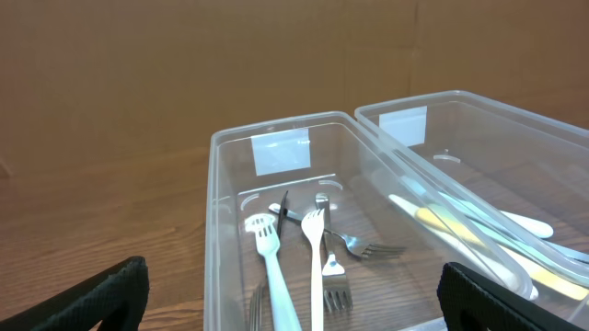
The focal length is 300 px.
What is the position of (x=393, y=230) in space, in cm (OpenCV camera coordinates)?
(11.4, 7.4, 34.7)

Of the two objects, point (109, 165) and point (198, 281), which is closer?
point (198, 281)

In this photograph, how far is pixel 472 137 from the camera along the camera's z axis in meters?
0.447

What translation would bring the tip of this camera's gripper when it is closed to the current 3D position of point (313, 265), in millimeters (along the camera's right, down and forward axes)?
(19, 69, 213)

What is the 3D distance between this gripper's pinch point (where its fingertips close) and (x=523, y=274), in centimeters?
15.3

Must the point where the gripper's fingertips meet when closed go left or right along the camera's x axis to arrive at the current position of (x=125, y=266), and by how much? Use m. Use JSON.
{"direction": "left", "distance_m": 0.047}

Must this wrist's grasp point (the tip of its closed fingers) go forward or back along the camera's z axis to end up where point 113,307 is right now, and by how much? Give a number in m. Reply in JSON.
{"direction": "back", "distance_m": 0.018}

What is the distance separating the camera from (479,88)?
2.205 ft

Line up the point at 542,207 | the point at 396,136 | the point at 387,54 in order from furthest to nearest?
the point at 387,54
the point at 396,136
the point at 542,207

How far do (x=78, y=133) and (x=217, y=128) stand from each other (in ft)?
0.826

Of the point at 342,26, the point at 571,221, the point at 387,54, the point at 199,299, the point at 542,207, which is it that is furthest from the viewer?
the point at 387,54

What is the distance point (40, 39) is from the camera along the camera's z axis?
469mm

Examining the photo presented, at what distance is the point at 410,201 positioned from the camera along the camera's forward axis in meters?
0.388

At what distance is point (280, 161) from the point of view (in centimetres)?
43.3

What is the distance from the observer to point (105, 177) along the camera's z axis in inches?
20.81

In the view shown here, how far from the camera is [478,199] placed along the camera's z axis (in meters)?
0.229

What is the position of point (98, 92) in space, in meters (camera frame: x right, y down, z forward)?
(-0.346, -0.130, 0.522)

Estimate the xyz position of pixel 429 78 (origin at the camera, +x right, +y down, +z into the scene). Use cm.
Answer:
(28.6, -18.8, 63.6)

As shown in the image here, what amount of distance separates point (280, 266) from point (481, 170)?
33.2cm

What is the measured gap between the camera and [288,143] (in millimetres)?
424

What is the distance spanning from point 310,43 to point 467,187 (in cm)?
36.3

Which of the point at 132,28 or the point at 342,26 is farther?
the point at 342,26

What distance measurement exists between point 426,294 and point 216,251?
0.634 ft

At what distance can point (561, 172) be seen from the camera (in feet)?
1.124

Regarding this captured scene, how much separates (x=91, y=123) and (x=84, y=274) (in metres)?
0.324

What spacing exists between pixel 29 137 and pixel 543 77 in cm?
108.2

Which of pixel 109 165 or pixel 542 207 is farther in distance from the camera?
pixel 109 165
